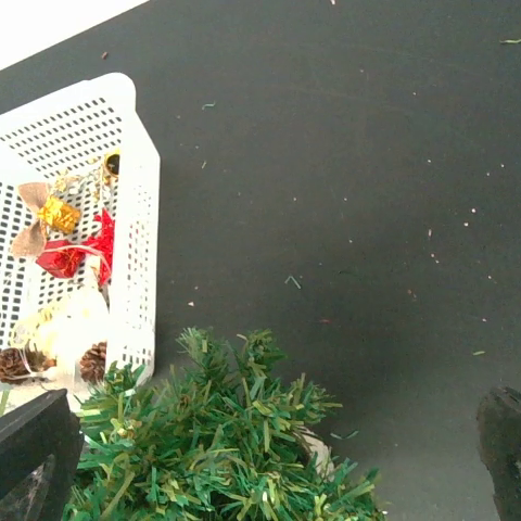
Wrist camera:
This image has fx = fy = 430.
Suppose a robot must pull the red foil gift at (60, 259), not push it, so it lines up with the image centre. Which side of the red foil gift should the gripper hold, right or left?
Right.
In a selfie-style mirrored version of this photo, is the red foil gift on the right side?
Yes.
